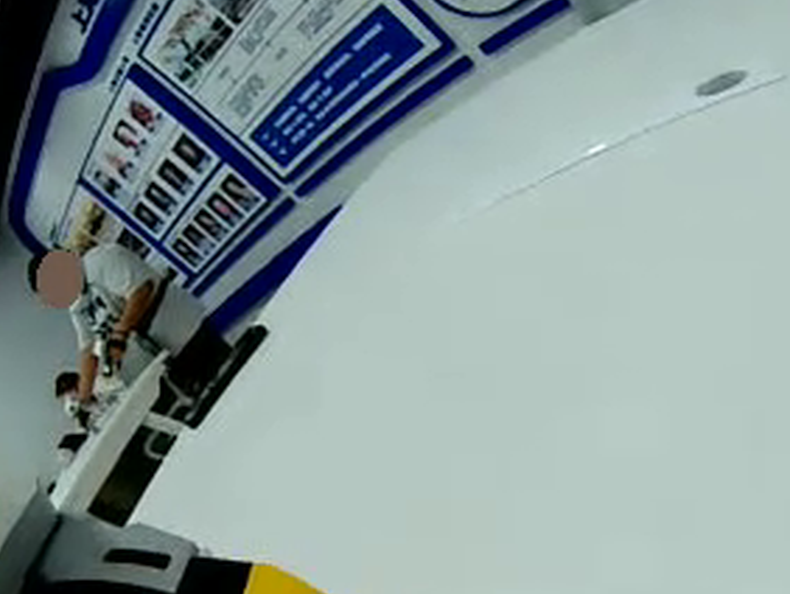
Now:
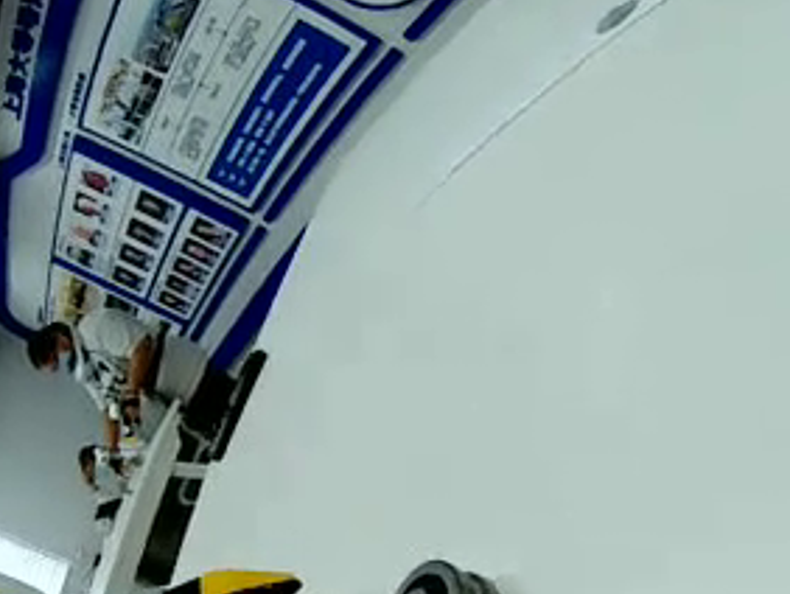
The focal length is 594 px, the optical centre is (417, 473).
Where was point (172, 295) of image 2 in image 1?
[186, 245]
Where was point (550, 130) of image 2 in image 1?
[627, 182]
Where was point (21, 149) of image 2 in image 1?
[77, 63]
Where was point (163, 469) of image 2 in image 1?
[136, 416]
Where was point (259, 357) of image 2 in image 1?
[259, 332]
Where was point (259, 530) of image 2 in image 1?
[220, 518]
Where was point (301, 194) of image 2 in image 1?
[338, 177]
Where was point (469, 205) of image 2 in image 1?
[521, 237]
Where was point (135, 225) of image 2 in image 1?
[168, 166]
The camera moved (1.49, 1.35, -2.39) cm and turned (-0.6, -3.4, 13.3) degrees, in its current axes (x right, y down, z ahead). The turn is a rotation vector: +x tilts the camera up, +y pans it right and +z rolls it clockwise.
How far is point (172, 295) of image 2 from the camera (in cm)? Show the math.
Same point in image 1: (186, 245)
Lens distortion: too large to triangulate
Depth ≈ 333.0 cm
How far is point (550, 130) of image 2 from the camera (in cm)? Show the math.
Same point in image 1: (627, 182)
Lens distortion: too large to triangulate
Depth ≈ 31.6 cm
